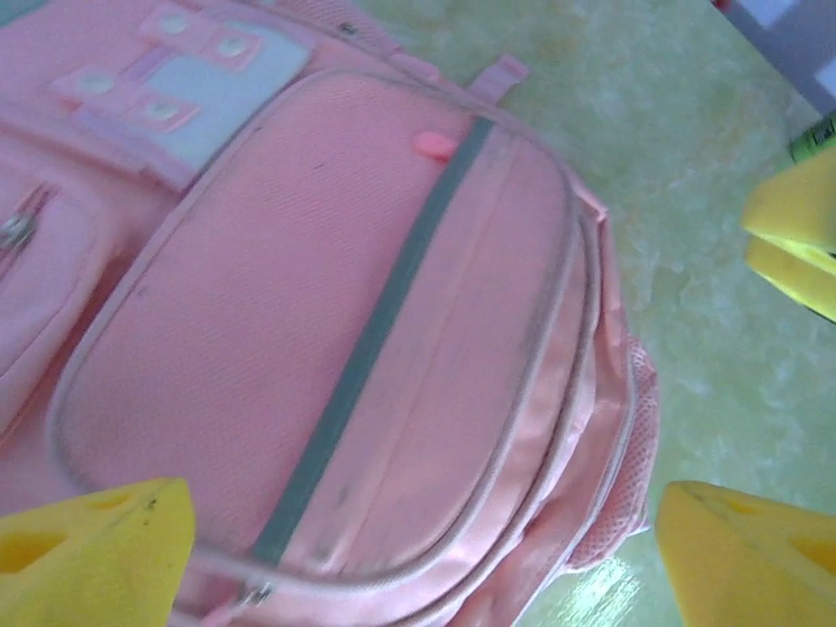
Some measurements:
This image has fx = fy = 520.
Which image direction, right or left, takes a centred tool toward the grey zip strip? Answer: left
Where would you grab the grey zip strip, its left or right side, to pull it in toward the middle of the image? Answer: right
